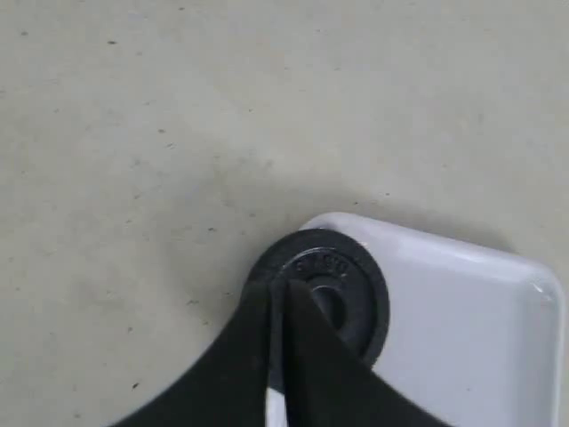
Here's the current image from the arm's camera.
**the depth at the tray @ (462, 330)?
A) 28.9cm
B) 16.5cm
C) 9.4cm
D) 5.3cm**
A

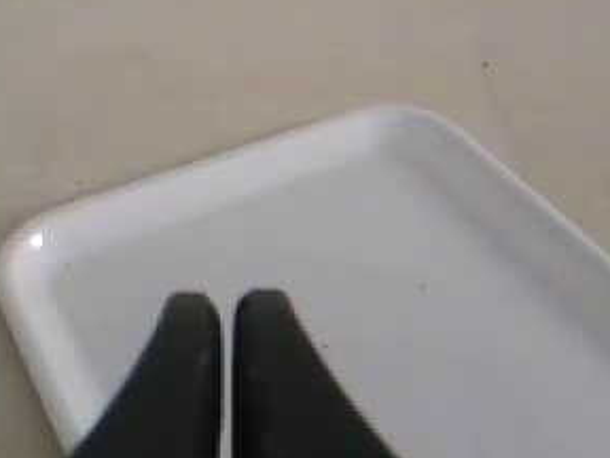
**the depth at the tray @ (477, 319)?
A) 20.5cm
B) 37.2cm
C) 6.3cm
D) 11.3cm**
B

